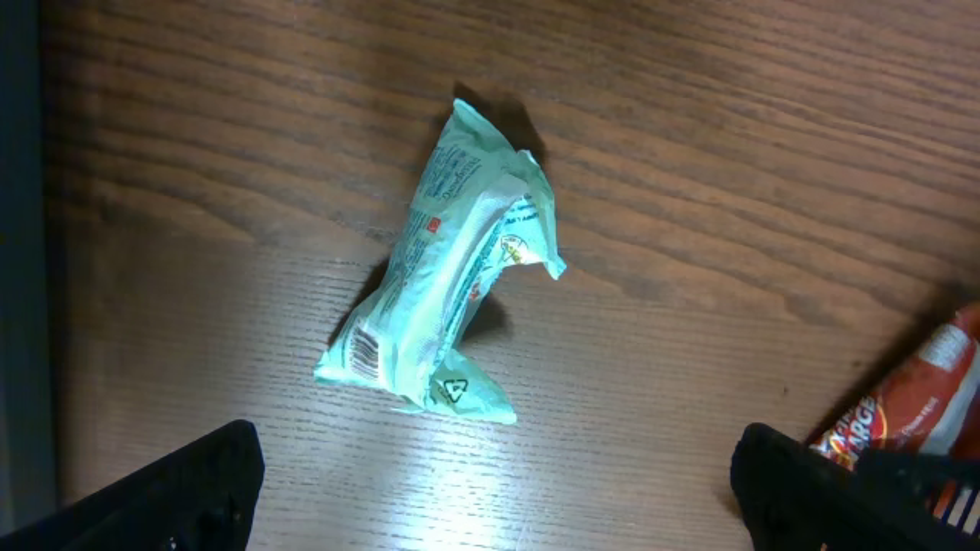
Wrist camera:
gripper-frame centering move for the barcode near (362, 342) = left by 4.8 centimeters and down by 2.9 centimeters
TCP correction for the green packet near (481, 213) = left by 0.4 centimeters and up by 1.7 centimeters
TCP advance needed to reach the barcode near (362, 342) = 8.2 centimeters
